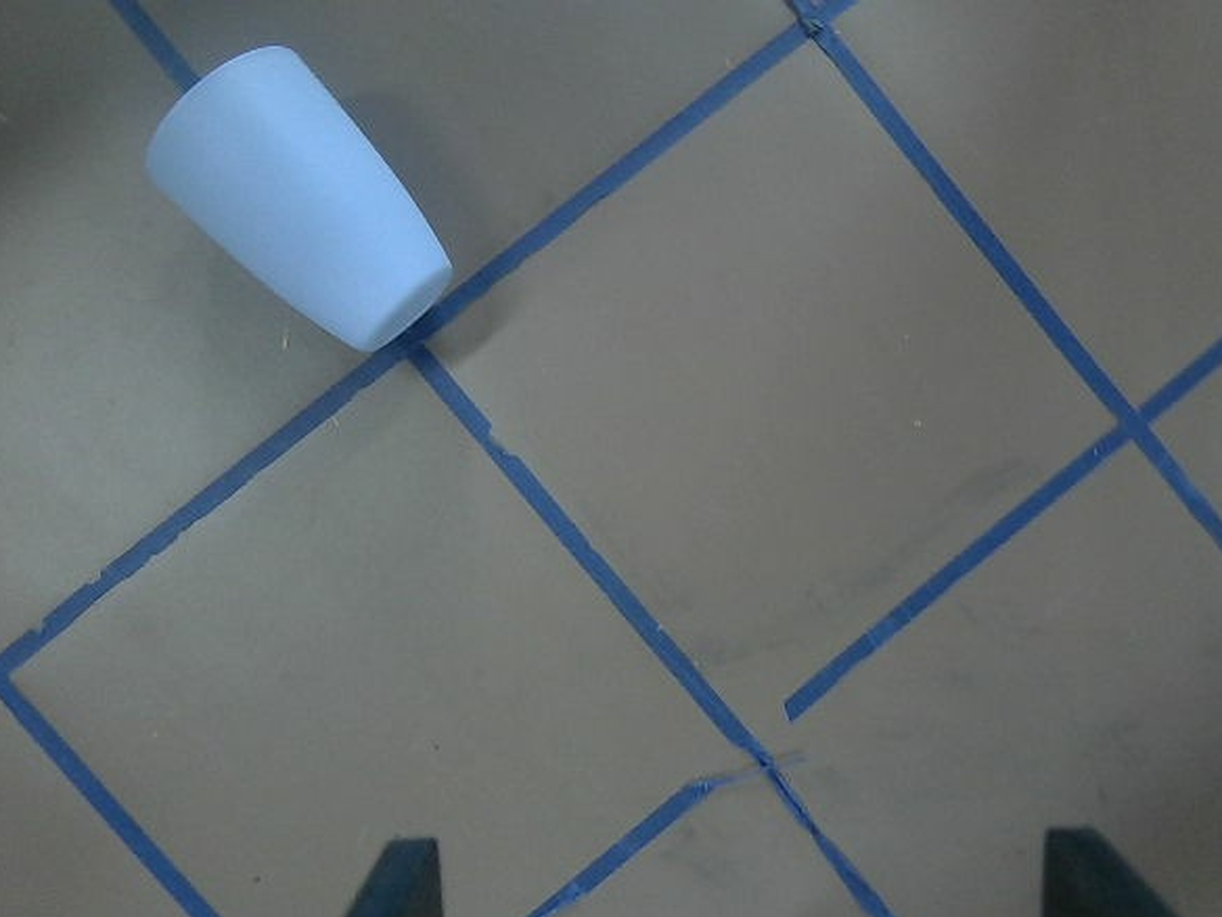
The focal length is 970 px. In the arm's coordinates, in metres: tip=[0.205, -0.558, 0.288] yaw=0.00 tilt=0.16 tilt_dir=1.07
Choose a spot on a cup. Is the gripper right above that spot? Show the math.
Cup: at (262, 158)
Spot straight below the gripper: (648, 651)
Offset right in the image: about -0.148 m
Offset up in the image: about 0.200 m
Image right, in the arm's axes = (cos(yaw), sin(yaw)) = (cos(0.00), sin(0.00)) = (1.000, 0.000)
Image up, in the arm's axes = (-sin(yaw), cos(yaw)) = (0.000, 1.000)
Move = offset right * image right + offset up * image up = -0.148 * (1.000, 0.000) + 0.200 * (0.000, 1.000) = (-0.148, 0.200) m
New position = tip + move = (0.205, -0.558) + (-0.148, 0.200) = (0.057, -0.358) m
Distance to move = sqrt((-0.148)^2 + 0.200^2) = 0.249 m
Lined up (within 0.02 m)? 0.249 >= 0.02, so no
